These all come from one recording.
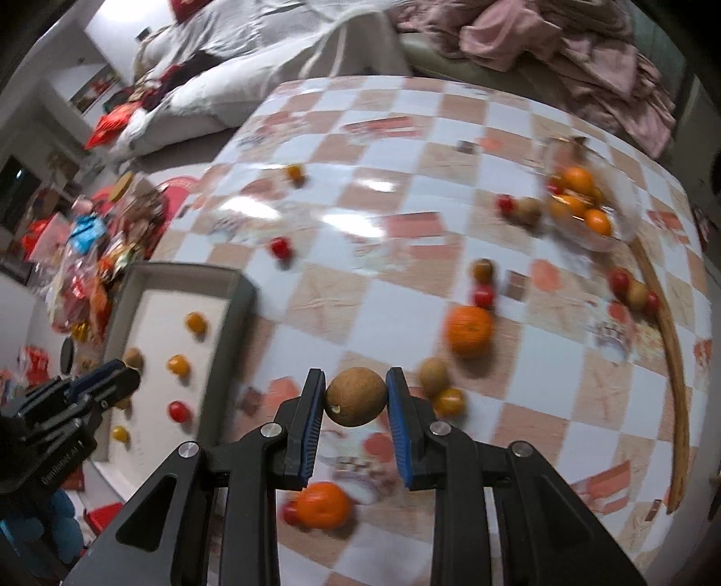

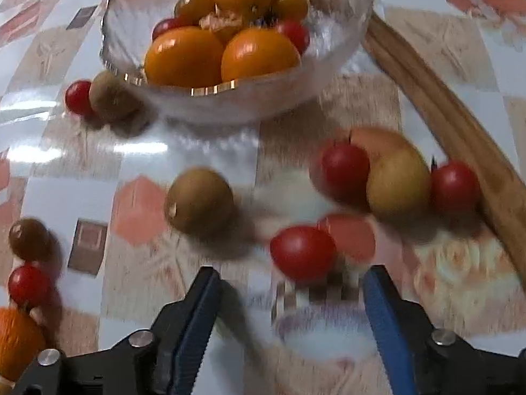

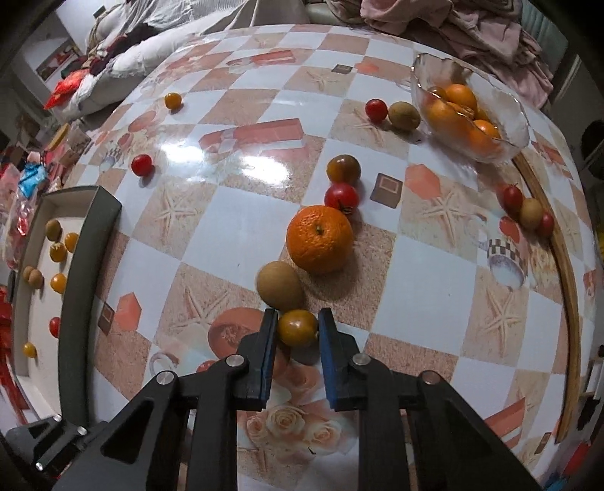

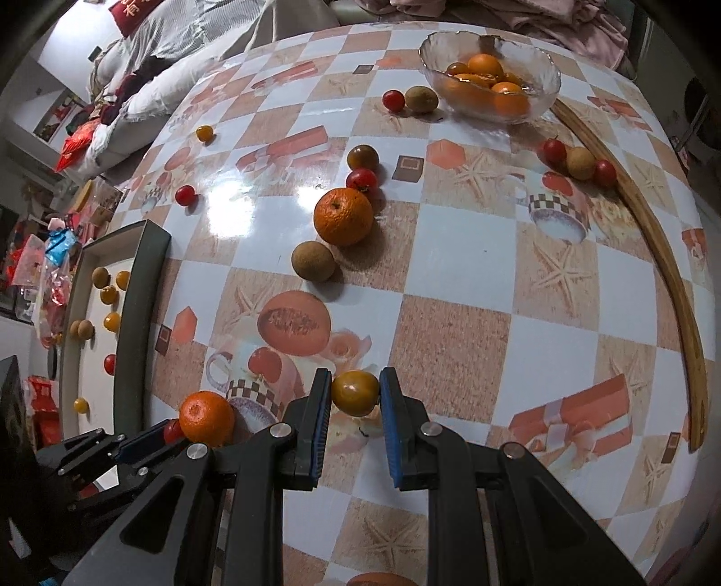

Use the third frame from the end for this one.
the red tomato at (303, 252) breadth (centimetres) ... 2
